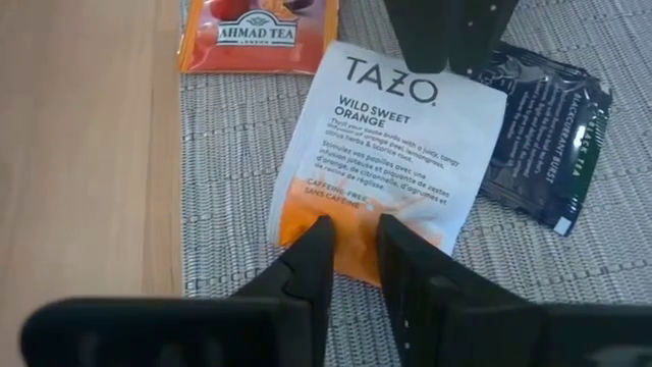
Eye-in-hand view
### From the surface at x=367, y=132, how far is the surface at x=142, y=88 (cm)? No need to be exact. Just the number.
11

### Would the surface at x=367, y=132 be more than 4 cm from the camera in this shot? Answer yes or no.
yes

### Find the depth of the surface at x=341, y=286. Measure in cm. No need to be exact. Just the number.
12

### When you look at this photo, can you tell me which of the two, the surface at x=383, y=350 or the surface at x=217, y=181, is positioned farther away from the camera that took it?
surface at x=217, y=181

